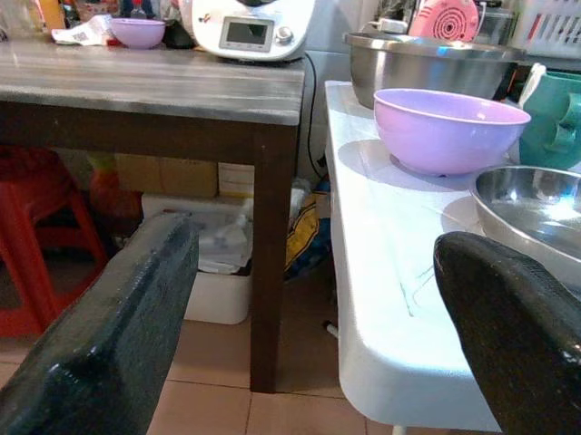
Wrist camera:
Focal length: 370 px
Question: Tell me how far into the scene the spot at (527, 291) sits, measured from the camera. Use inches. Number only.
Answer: 2.7

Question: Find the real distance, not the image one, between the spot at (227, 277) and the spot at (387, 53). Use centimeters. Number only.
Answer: 64.4

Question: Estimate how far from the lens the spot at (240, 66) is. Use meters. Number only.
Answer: 0.810

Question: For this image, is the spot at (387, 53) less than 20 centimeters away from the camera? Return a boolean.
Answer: false

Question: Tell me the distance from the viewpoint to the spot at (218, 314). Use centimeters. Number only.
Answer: 103.0

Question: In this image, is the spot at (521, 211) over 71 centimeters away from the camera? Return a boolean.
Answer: false

